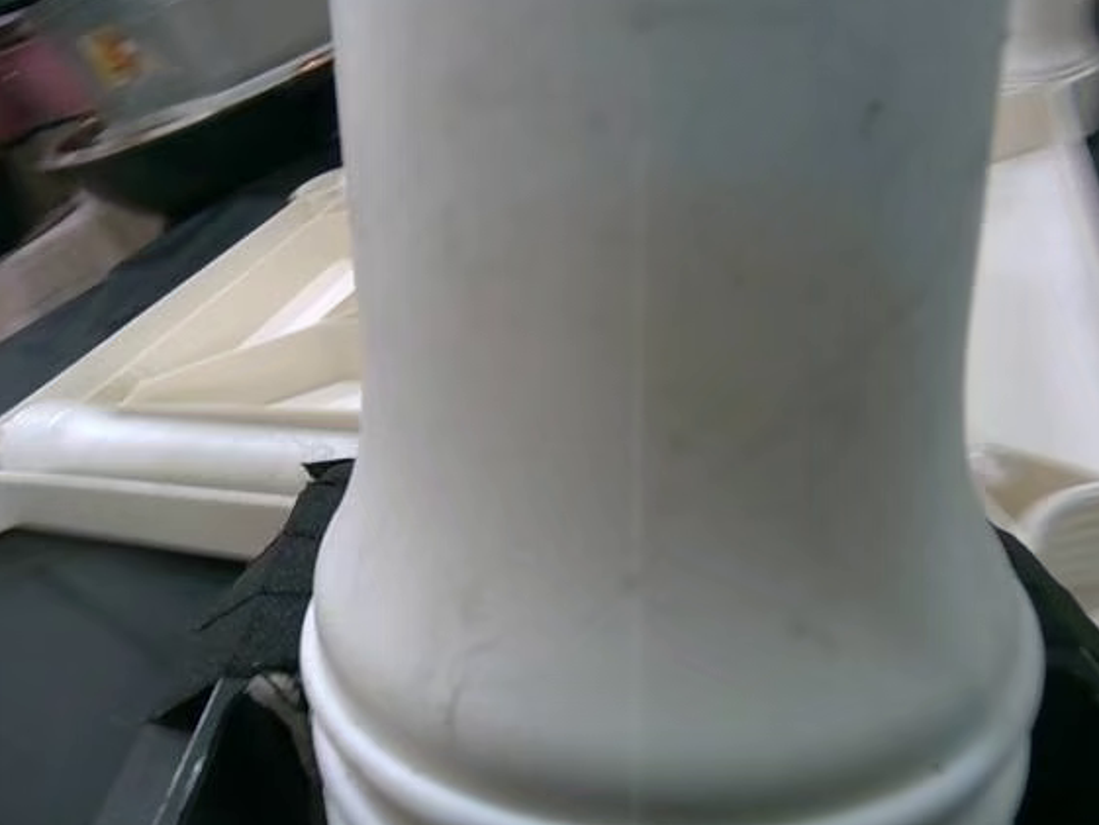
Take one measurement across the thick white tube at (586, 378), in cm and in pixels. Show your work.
Physical span: about 4.8 cm
Edges: (367, 378), (960, 378)
Span in the image = 960 - 367 = 593 px
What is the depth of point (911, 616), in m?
0.063
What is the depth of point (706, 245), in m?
0.053
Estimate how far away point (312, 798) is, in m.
0.065
